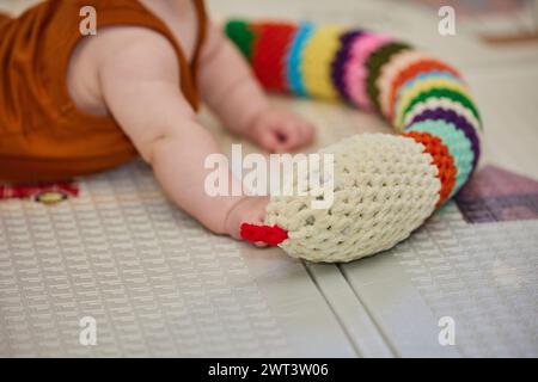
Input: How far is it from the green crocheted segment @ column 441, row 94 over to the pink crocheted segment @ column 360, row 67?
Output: Approximately 15.1cm
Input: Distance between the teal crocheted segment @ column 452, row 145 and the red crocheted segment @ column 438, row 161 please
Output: Approximately 3.8cm
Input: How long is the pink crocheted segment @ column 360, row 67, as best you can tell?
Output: Approximately 7.2cm
